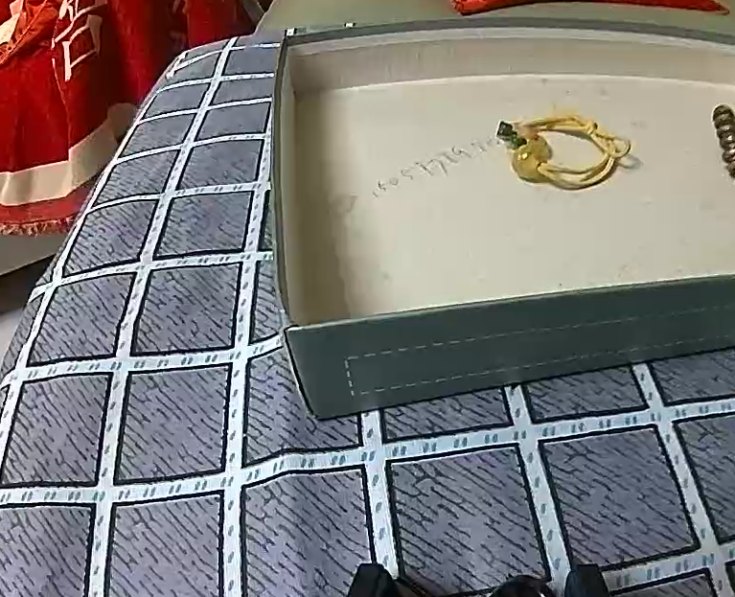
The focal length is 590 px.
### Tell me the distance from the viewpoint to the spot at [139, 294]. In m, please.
Approximately 0.196 m.

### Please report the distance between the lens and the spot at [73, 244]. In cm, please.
It's about 21.9 cm away.

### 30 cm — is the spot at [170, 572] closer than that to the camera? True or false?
true

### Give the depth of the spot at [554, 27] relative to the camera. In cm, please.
28.9 cm or so.

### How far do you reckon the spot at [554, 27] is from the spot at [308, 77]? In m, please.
0.132 m or so.

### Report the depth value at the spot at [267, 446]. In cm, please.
Approximately 15.2 cm.

